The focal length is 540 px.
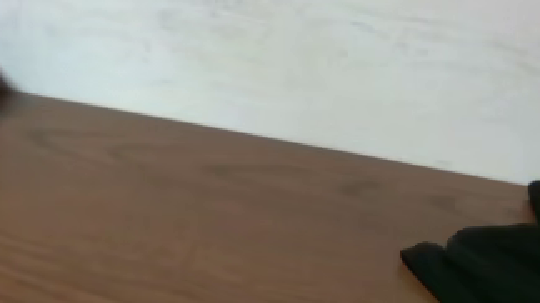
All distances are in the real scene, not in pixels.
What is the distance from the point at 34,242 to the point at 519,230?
41.3 centimetres

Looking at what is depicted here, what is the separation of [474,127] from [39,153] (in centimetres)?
44.8

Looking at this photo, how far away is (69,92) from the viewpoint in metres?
0.66

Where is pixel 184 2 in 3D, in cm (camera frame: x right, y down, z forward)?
(-9.1, -15.7, 58.9)

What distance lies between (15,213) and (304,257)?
23.4 centimetres

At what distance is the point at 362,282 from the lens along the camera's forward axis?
404mm

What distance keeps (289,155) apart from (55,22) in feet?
1.01

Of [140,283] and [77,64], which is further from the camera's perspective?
[77,64]

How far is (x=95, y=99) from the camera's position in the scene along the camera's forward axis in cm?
65.7

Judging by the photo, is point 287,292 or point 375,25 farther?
point 375,25

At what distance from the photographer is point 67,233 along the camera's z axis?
0.41m

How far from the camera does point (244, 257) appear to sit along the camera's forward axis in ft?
1.36

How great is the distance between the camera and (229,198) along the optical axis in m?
0.49

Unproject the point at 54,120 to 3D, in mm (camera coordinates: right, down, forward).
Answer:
(-241, -34, 606)

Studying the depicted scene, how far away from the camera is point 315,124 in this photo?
24.23 inches

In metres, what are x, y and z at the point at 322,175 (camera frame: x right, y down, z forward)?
(0.054, 0.026, 0.560)

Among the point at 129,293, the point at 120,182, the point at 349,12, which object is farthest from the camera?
the point at 349,12

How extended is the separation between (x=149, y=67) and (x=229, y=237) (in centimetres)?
27.3

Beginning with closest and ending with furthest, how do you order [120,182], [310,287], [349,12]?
[310,287]
[120,182]
[349,12]

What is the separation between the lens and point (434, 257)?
0.43 meters

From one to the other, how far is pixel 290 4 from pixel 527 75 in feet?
0.82

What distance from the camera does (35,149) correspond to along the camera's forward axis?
1.763ft
